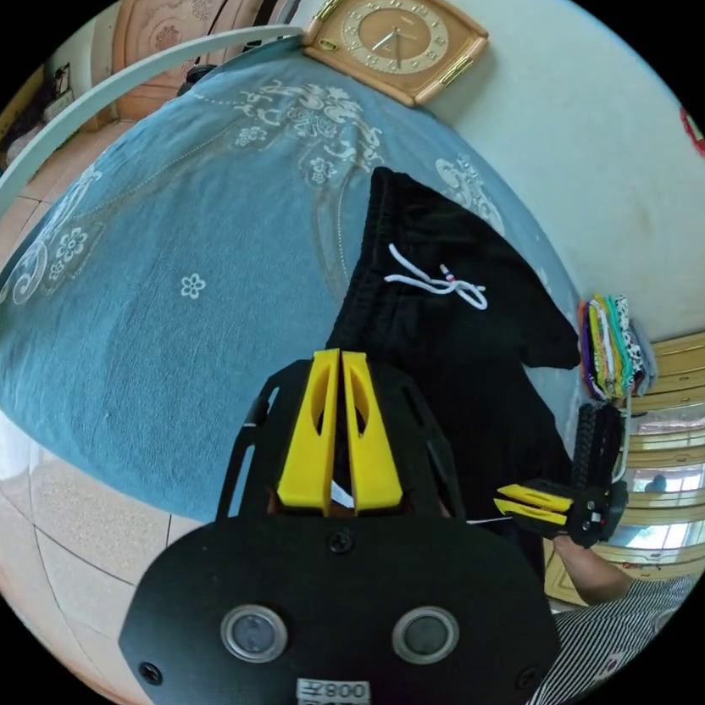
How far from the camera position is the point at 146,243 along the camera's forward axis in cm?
14.9

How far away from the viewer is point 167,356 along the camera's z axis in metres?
0.151

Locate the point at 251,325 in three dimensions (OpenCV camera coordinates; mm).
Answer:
(-85, -23, 188)

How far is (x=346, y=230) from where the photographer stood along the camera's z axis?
25.2 cm

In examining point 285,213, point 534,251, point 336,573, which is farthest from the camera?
point 534,251

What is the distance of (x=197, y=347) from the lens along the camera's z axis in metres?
0.165

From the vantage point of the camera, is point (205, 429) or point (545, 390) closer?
point (205, 429)

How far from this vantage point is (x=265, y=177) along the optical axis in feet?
0.700

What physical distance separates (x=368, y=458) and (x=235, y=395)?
0.466 ft

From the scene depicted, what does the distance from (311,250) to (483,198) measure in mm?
490

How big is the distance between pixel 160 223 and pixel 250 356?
0.512 feet

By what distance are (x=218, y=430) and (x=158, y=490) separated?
0.076 metres

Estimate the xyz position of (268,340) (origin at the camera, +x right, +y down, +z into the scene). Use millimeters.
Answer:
(-71, -11, 194)

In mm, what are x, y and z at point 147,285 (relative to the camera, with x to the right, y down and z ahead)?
(-168, -57, 148)

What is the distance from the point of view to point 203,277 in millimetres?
174

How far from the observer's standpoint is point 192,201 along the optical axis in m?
0.173

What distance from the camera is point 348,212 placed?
258mm

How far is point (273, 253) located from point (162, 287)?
4.13 inches

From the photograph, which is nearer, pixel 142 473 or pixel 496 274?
pixel 142 473

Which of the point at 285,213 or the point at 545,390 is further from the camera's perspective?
the point at 545,390

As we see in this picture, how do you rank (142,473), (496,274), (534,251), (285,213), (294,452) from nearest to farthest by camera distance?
1. (294,452)
2. (142,473)
3. (285,213)
4. (496,274)
5. (534,251)

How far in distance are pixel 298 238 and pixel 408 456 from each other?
224 mm

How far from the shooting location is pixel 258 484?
2.36 inches
